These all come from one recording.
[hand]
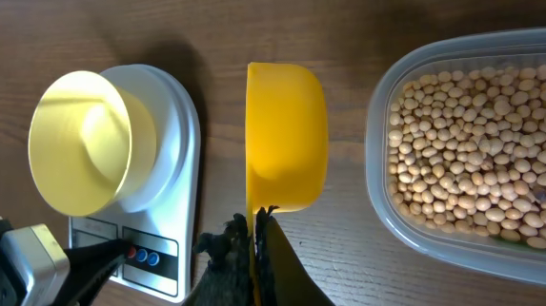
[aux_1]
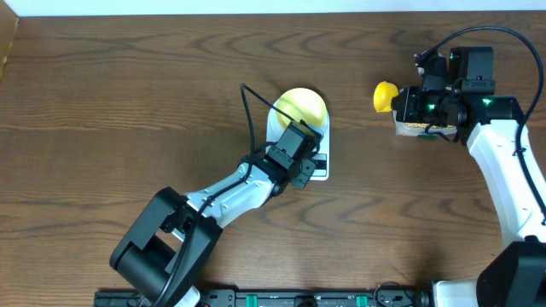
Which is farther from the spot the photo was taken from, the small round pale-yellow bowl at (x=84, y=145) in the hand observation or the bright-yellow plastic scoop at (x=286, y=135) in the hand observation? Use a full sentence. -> Of the small round pale-yellow bowl at (x=84, y=145) in the hand observation and the bright-yellow plastic scoop at (x=286, y=135) in the hand observation, the one farther from the camera is the small round pale-yellow bowl.
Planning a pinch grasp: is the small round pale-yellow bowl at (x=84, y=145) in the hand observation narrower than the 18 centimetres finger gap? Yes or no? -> Yes.
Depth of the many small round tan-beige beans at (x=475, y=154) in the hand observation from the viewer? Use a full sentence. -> The many small round tan-beige beans at (x=475, y=154) in the hand observation has a depth from the camera of 16.8 centimetres.
